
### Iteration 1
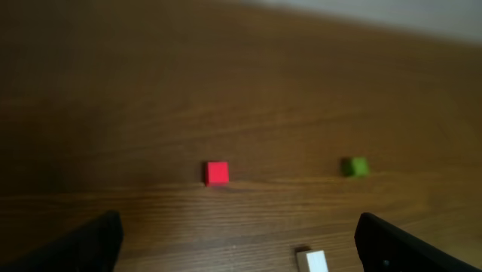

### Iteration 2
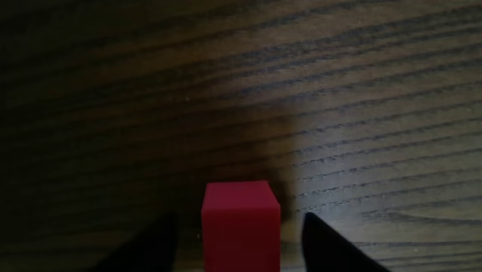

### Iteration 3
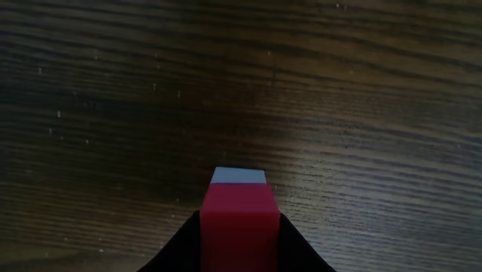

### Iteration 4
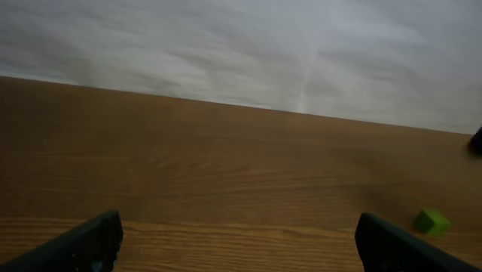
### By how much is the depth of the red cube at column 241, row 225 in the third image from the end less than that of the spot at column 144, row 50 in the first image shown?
32 centimeters.

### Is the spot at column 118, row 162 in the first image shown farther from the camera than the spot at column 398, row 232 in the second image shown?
Yes.

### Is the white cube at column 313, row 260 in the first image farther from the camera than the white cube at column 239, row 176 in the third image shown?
Yes.

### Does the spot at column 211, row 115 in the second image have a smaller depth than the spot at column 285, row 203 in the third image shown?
Yes.

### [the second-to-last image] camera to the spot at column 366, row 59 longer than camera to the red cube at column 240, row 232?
Yes.

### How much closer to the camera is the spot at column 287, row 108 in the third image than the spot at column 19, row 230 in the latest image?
13 centimeters.

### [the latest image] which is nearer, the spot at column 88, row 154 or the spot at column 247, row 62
The spot at column 88, row 154.

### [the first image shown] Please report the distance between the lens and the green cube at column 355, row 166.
39 centimeters.

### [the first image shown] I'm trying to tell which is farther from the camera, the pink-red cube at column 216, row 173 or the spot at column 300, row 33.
The spot at column 300, row 33.

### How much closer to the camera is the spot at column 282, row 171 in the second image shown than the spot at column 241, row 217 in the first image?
22 centimeters.

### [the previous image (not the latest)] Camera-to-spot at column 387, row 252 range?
14 centimeters.

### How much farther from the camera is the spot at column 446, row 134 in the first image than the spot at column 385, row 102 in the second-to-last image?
39 centimeters.

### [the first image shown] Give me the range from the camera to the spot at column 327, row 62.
50 centimeters.

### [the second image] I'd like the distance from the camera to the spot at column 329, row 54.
10 centimeters.

